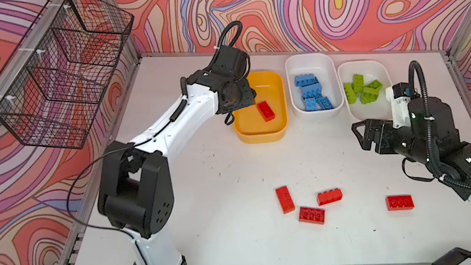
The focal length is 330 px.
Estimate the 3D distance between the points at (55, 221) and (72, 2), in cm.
55.0
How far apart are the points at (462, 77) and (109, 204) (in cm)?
121.5
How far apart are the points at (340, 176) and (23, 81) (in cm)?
78.6
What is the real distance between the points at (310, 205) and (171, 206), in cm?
45.3
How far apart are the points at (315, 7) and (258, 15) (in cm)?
20.1
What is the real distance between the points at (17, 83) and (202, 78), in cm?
37.0
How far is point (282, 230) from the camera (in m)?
0.844
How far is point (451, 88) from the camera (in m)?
1.162
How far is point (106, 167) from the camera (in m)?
0.478
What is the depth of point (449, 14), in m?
1.171
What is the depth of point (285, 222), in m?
0.854
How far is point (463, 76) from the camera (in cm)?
124.2
